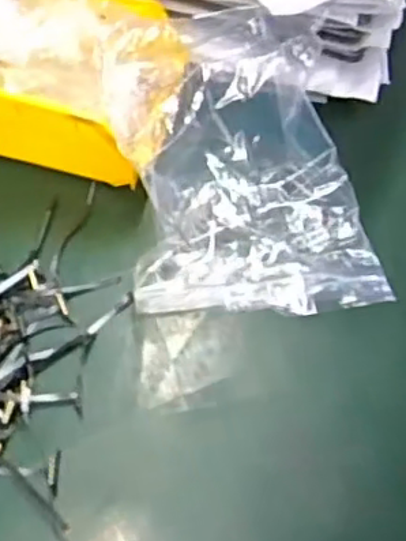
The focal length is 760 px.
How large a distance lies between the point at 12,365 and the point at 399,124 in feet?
0.960

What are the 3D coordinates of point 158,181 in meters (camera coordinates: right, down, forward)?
(-0.025, -0.051, 0.430)

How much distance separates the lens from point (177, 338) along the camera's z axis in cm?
42.1

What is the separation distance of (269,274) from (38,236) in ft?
0.449

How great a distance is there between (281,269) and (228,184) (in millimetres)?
61

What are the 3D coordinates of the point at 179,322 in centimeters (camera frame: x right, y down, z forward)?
(-1.3, 2.7, 42.1)

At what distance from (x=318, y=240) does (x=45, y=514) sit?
0.683 ft

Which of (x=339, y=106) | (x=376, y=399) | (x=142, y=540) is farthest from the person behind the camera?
(x=339, y=106)

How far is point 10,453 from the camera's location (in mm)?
381

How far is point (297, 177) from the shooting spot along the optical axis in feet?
1.489

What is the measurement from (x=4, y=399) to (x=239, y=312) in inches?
5.17

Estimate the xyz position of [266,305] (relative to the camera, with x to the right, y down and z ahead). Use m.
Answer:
(0.034, 0.018, 0.424)

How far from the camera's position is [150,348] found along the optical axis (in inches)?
16.48

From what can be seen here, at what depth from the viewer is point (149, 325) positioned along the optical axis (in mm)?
425

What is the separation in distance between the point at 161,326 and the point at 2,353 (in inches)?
3.43

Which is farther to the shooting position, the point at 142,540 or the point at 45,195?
the point at 45,195

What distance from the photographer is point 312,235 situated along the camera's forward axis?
0.448m

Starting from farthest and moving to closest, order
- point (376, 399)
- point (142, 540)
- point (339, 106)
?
1. point (339, 106)
2. point (376, 399)
3. point (142, 540)

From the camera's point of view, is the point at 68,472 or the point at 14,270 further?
the point at 14,270

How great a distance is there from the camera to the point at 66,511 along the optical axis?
372 millimetres

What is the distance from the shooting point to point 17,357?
40.6 centimetres

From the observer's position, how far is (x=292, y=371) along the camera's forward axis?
42.0cm

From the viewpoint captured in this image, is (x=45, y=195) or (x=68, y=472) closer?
(x=68, y=472)
